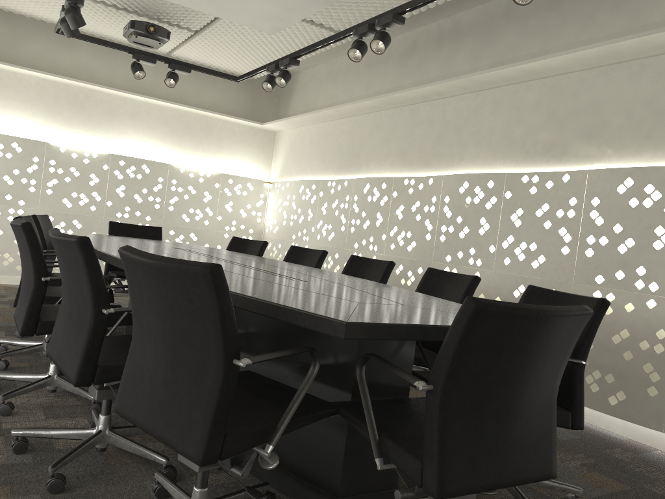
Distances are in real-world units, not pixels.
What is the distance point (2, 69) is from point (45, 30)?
1.83ft

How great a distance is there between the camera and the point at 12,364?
2917 millimetres

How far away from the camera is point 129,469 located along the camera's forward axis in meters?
1.90

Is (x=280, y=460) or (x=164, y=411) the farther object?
(x=280, y=460)

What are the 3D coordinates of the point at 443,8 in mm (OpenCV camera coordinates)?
(840, -1825, 4369)

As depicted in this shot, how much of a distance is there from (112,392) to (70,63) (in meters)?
4.82

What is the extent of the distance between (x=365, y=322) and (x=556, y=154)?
267cm

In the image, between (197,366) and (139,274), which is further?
(139,274)

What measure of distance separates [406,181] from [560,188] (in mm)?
1533

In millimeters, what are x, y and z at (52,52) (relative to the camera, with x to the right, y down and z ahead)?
(-2733, -1922, 5616)

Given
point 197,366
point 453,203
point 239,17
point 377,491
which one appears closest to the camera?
point 197,366

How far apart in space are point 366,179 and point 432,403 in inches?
155

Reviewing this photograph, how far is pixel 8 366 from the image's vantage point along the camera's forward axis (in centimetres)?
283

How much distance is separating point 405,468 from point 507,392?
292 millimetres

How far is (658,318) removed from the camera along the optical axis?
287cm

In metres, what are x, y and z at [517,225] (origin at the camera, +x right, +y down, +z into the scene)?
(1.20, -0.15, 3.74)

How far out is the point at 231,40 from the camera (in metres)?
5.20

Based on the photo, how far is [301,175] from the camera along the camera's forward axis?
630cm

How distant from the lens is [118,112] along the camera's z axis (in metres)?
5.98

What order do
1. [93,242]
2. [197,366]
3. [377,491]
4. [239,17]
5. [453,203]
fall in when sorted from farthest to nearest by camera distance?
[453,203], [239,17], [93,242], [377,491], [197,366]

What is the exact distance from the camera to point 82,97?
5790mm

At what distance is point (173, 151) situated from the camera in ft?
20.7

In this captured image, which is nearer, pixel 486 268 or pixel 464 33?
pixel 486 268
